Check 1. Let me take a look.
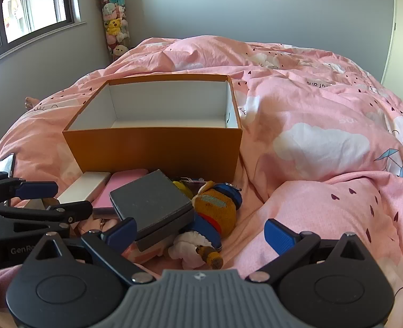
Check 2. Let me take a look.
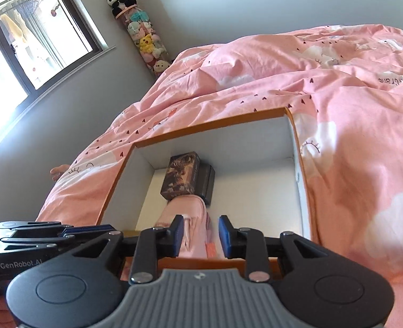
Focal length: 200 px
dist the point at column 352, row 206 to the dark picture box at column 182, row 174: 27.8cm
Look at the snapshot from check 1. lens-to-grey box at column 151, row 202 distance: 20.6cm
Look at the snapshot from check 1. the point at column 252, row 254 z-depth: 16.8cm
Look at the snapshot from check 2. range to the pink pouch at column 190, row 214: 28.9cm
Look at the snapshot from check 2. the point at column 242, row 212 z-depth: 31.6cm
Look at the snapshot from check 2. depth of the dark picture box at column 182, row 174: 35.0cm
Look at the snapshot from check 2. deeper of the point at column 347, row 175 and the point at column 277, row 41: the point at column 277, row 41
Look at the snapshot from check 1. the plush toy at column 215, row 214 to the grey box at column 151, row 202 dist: 8.6cm
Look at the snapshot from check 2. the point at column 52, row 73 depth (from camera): 121.2cm
